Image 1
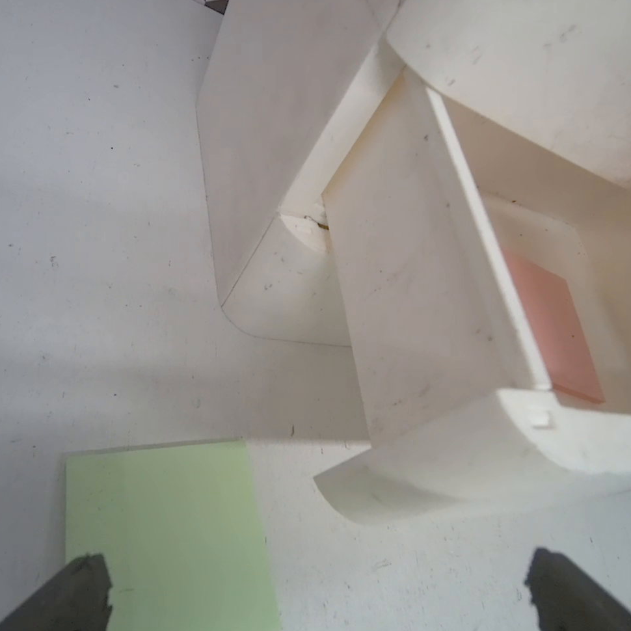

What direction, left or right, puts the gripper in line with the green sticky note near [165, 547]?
Left

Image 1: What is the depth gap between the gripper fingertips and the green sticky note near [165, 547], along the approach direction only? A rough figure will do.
0.06 meters

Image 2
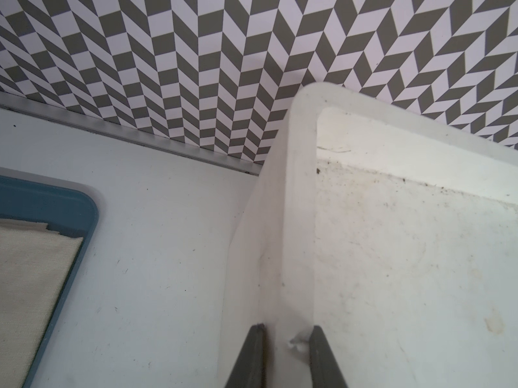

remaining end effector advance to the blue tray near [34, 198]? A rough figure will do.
0.19 meters

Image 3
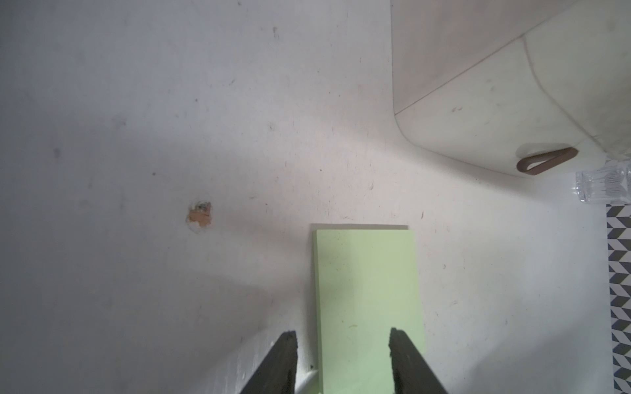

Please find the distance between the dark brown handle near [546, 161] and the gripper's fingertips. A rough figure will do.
0.21 meters

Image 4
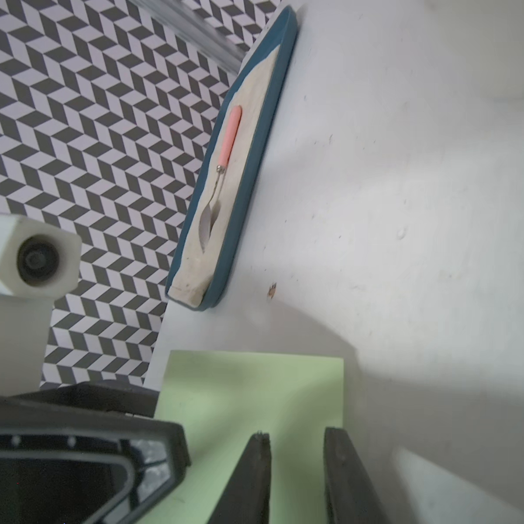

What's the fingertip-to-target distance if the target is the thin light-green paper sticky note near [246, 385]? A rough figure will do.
0.03 meters

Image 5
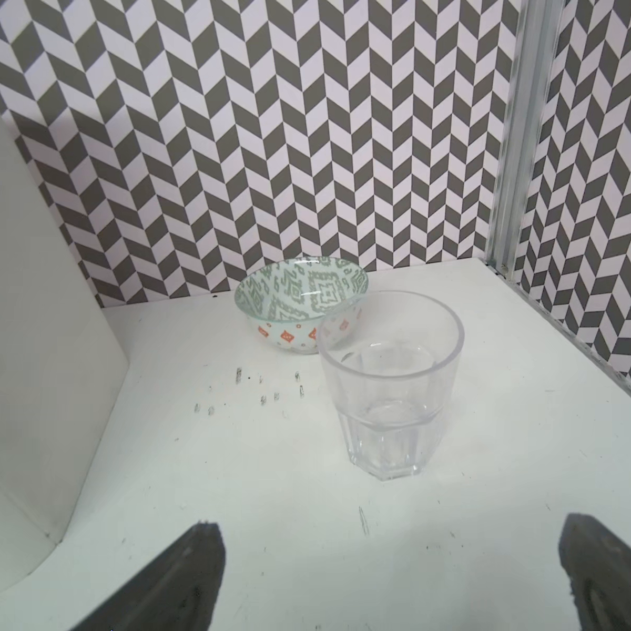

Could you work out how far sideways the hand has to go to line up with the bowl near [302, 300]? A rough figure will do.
Left: 0.07 meters

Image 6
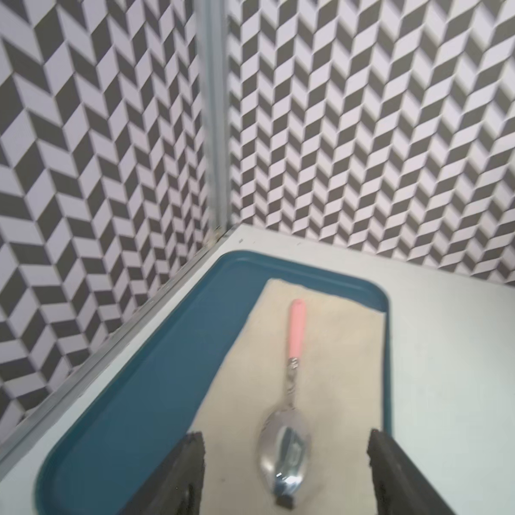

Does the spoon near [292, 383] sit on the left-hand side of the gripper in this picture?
No

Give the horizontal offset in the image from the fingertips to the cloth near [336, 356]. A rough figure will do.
Right: 0.06 meters

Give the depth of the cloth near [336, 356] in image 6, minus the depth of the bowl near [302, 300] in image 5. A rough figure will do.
-0.12 meters

